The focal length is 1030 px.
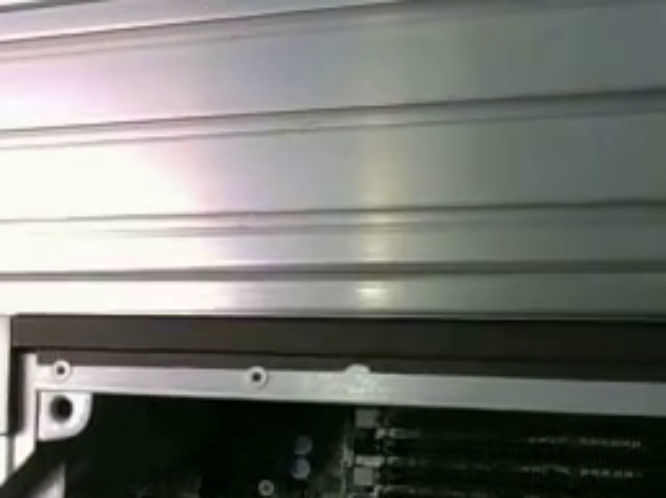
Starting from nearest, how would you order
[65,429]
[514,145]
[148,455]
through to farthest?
[65,429] → [148,455] → [514,145]

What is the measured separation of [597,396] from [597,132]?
0.602 ft

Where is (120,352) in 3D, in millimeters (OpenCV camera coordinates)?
(-48, 23, 227)

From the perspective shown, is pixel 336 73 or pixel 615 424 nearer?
pixel 615 424

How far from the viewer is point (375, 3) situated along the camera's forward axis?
0.40 m

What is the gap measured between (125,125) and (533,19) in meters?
0.16

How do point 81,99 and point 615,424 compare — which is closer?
point 615,424

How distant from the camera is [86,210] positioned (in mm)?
416

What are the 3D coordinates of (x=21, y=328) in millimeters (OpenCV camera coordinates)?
(-72, 18, 234)

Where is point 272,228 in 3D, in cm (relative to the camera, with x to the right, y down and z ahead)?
(-2.3, -0.7, 39.2)

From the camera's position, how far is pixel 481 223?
36.9cm

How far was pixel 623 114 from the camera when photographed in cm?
36.2

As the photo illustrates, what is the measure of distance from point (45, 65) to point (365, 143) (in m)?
0.14

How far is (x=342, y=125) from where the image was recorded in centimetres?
39.1

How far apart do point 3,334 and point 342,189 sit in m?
0.17

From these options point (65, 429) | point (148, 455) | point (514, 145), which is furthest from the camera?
point (514, 145)

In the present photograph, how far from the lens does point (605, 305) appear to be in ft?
1.15

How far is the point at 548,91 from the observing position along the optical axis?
0.37m

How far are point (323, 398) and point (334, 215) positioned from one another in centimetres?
17.9

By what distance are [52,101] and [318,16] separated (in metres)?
0.12

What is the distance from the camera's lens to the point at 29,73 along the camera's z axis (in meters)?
0.43

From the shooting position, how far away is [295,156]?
394 millimetres
